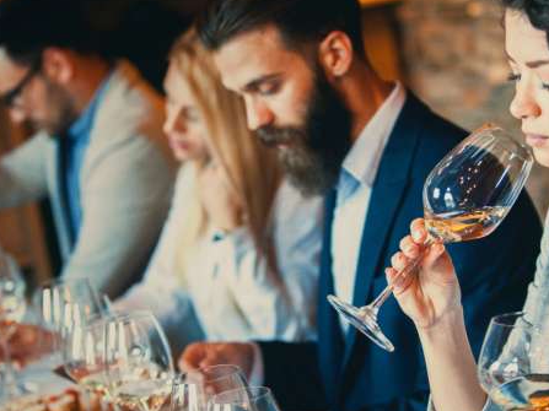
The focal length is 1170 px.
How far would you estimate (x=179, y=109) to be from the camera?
2922 millimetres

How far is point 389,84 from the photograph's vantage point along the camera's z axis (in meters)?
2.34

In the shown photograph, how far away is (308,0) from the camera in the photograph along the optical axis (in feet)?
7.57

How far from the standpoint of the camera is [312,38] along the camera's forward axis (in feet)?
7.55

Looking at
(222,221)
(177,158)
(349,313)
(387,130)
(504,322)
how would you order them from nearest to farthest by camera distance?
(504,322) < (349,313) < (387,130) < (222,221) < (177,158)

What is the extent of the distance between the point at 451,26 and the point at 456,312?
12.5 feet

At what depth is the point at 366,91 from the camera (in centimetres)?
233

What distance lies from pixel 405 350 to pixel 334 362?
185mm

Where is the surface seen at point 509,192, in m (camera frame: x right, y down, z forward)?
(0.32, -0.02, 1.57)

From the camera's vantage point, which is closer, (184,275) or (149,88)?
(184,275)

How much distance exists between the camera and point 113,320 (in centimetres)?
171

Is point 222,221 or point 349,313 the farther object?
point 222,221

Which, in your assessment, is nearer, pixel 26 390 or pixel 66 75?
pixel 26 390

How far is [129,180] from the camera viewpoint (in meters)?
3.57

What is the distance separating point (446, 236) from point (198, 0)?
401 cm

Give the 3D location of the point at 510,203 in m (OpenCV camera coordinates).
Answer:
(0.32, 0.00, 1.58)

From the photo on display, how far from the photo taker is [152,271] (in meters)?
3.16

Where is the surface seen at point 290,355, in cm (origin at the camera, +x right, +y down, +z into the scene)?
(3, 30, 236)

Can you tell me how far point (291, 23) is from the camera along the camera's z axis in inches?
90.0

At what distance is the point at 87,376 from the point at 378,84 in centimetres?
89

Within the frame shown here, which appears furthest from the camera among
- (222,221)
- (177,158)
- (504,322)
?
(177,158)

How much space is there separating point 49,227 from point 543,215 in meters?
2.18

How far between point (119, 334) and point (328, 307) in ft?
2.09
